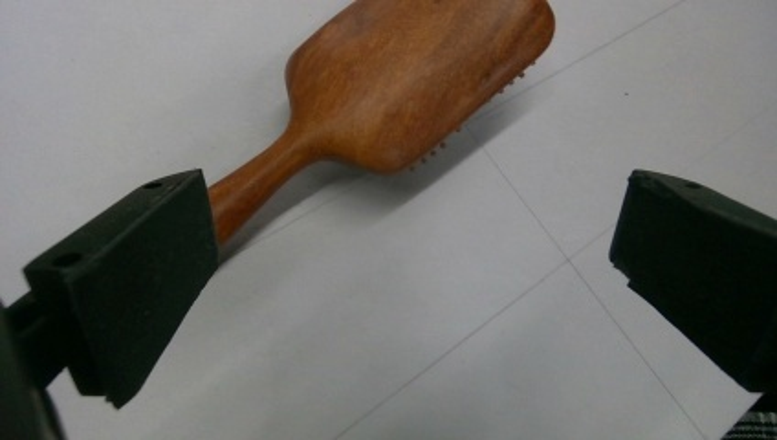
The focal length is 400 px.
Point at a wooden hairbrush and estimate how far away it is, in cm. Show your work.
Pixel: (405, 61)
Edge pixels: (312, 34), (414, 162)
Size in pixels = √((414 − 312)² + (162 − 34)²) = 164 px
Real size ≈ 7.9 cm
Distance = focal length × real size / size in pixels = 400 × 7.9 / 164 = 19.3 cm
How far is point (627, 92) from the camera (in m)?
0.247
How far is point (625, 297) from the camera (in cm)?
20.7
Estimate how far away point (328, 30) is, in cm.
18.8
